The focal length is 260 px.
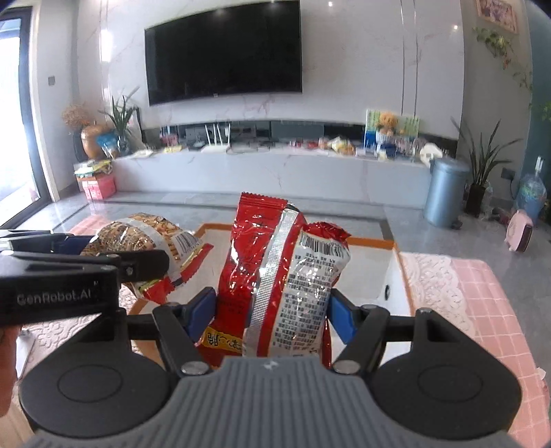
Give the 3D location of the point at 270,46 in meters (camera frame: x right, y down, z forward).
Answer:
(-0.013, -1.183, 1.339)

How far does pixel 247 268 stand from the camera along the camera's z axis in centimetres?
12.8

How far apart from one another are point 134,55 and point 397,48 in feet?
6.63

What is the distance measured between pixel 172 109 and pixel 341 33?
1383 millimetres

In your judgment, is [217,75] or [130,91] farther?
[130,91]

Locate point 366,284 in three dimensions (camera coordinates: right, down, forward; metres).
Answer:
(0.149, 0.081, 0.383)

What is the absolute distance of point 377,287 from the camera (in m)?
0.38

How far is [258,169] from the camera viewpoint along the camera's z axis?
1.66 metres

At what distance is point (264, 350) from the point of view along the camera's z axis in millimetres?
117

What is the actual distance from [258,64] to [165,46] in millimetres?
755

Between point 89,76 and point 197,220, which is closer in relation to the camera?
point 197,220

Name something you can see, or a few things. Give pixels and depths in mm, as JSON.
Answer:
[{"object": "red packet", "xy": [275, 275], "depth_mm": 122}]

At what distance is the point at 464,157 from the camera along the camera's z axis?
4.879 ft

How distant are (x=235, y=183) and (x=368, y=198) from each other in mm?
900

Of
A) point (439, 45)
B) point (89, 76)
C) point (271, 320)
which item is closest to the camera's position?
point (271, 320)

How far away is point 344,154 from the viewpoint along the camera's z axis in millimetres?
1536

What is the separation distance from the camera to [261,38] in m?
1.32

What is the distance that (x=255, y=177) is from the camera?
66.81 inches
